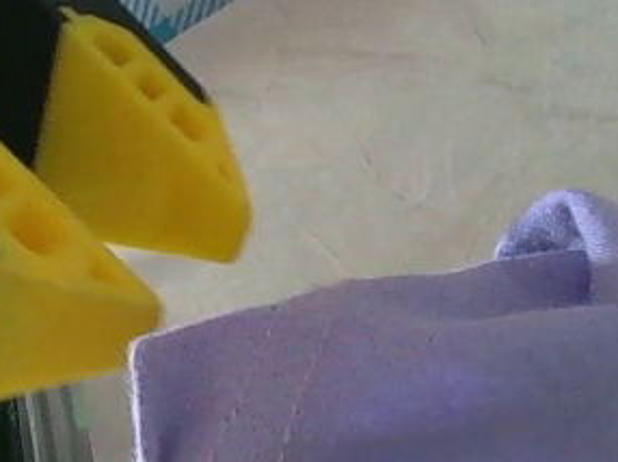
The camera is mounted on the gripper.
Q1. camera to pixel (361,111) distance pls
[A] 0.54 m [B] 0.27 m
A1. [A] 0.54 m

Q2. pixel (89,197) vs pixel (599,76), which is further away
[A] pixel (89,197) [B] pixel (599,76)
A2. [B] pixel (599,76)

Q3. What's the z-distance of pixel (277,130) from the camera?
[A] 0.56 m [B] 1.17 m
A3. [A] 0.56 m

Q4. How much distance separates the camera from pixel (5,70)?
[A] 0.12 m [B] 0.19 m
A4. [B] 0.19 m

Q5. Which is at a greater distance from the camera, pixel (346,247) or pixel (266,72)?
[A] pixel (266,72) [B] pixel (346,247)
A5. [A] pixel (266,72)

